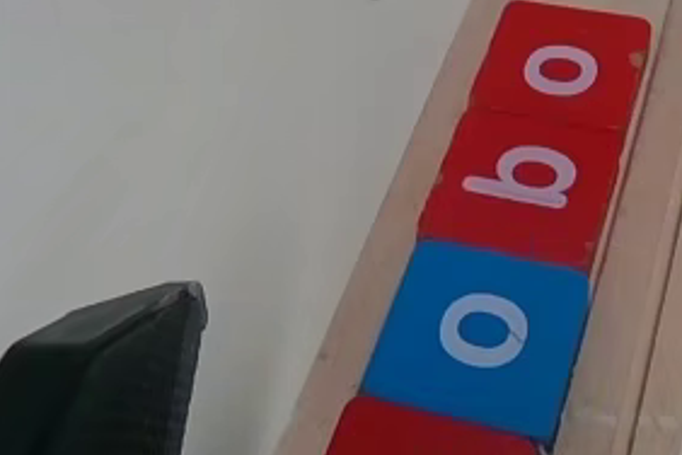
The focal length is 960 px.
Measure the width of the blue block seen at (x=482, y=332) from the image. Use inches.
1.1in
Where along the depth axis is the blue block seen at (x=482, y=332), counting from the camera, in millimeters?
136mm
